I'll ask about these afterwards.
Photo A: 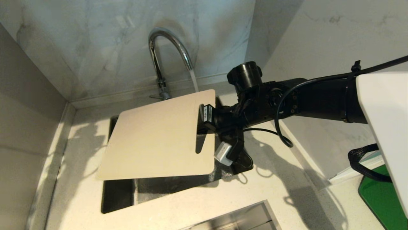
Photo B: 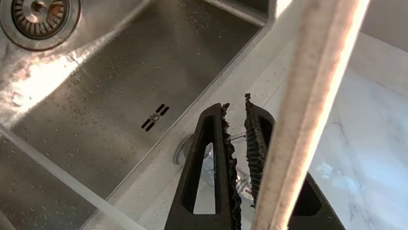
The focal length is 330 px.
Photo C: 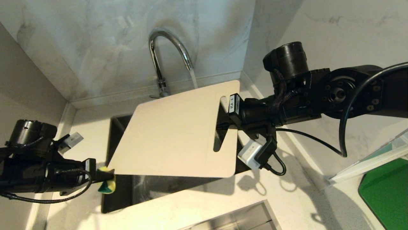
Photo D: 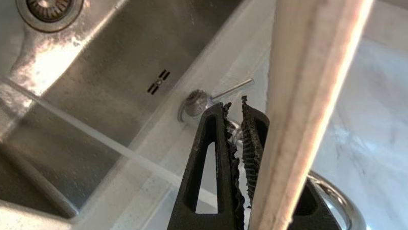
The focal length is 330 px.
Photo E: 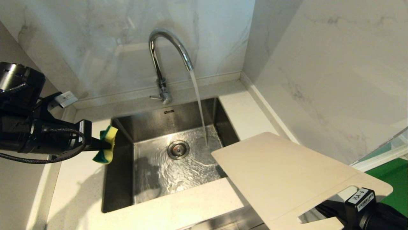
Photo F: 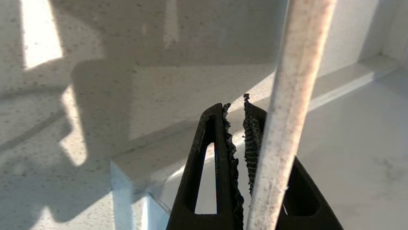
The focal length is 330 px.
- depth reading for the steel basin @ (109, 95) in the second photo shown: 50.9 centimeters
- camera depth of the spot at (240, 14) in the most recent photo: 35.5 centimeters
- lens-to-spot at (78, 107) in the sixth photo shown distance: 27.5 centimeters
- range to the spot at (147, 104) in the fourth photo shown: 54.5 centimeters
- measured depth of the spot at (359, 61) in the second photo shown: 64.1 centimeters
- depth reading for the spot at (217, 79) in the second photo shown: 51.8 centimeters
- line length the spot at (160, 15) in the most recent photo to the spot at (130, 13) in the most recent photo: 3.0 centimeters
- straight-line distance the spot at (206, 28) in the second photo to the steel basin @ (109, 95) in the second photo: 19.9 centimeters
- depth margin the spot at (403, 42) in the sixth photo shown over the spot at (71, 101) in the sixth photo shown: 40.6 centimeters
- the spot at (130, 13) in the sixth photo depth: 27.0 centimeters
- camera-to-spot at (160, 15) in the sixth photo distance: 29.0 centimeters
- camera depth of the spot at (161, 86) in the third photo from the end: 55.5 centimeters
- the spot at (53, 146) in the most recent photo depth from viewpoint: 27.4 centimeters
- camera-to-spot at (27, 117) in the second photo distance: 49.5 centimeters
